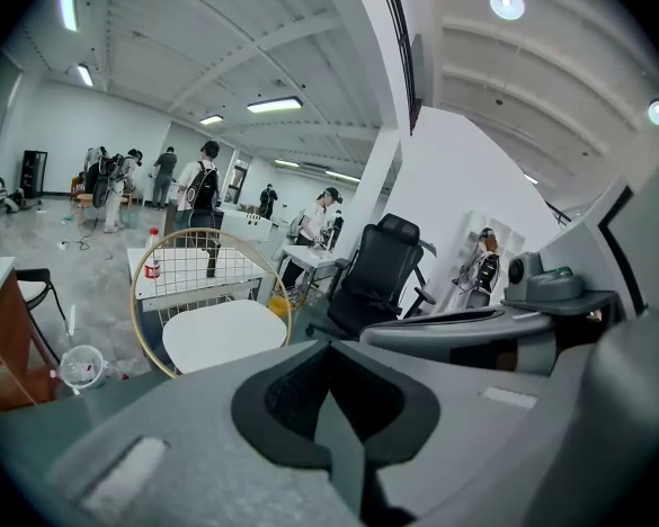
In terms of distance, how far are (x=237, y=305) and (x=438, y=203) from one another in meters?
3.02

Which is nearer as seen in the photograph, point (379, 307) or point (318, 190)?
point (379, 307)

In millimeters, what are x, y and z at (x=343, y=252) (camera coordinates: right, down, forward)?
(171, -136, 2129)

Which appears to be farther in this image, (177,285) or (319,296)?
(319,296)

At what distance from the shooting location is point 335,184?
484.2cm

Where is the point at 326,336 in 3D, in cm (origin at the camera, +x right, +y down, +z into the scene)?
(-2.6, 58.8, 130.8)

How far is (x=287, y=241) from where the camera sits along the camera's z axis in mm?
2157

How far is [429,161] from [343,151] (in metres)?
2.04

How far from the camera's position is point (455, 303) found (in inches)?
60.63

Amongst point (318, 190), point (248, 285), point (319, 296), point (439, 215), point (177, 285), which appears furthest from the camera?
point (318, 190)

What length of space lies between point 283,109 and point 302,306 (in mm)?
3413

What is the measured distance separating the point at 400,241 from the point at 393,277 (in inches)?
11.27

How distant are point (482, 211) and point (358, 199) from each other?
6.631 ft

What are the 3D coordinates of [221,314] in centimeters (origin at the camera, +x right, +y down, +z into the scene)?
(-38.8, 18.6, 53.6)

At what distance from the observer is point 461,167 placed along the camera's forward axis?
2.17m

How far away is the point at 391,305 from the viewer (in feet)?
3.92

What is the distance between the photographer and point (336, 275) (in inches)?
43.62

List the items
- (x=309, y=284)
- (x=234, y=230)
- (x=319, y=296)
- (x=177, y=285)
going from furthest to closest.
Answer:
(x=234, y=230) → (x=319, y=296) → (x=309, y=284) → (x=177, y=285)

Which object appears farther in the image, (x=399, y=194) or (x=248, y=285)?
(x=399, y=194)

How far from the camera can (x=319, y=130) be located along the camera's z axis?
8.848ft

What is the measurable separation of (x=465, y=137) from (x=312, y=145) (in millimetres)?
3386

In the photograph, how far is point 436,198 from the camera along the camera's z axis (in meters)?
2.41

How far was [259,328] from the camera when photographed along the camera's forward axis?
1.847 feet
